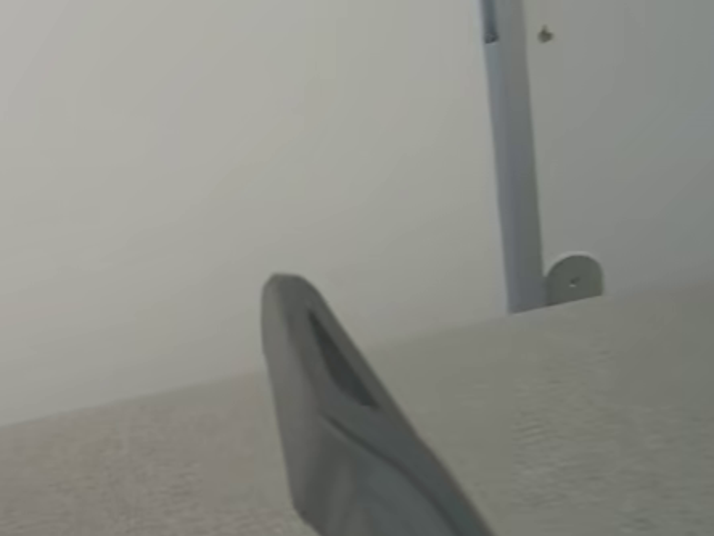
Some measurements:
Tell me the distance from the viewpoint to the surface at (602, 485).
31.5 cm.

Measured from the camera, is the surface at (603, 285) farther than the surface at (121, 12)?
Yes.

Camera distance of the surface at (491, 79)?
54.4 cm.

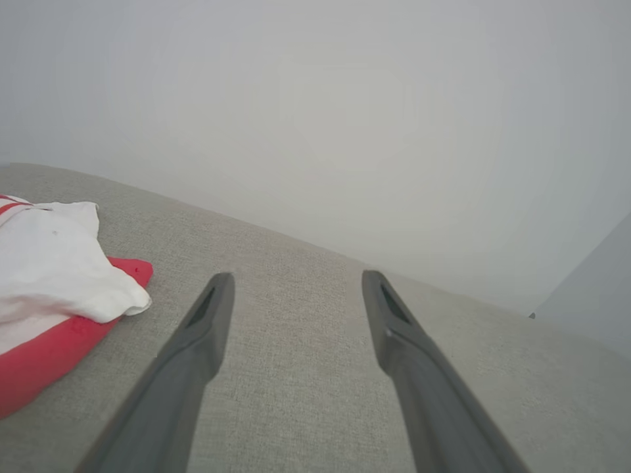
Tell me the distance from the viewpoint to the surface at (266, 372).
24.5 cm.

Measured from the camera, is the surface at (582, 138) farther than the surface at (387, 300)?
Yes.

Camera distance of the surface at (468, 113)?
48.1 cm.

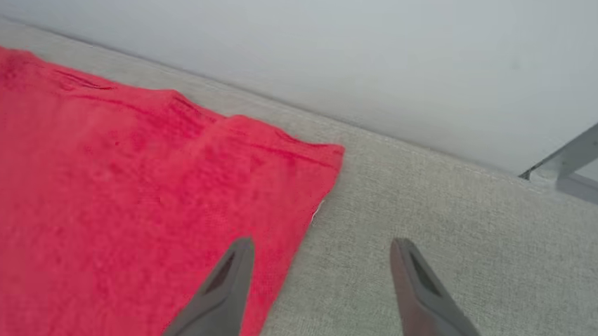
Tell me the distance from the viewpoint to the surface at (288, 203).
21.7 cm.

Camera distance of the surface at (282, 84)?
32.7 cm.

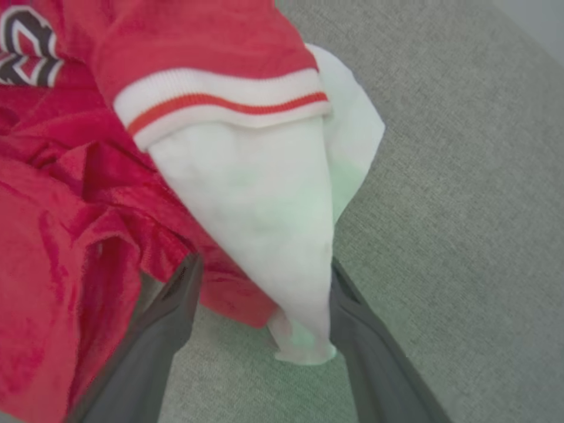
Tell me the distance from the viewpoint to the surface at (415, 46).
16.7 cm.

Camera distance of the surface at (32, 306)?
11.0 cm.

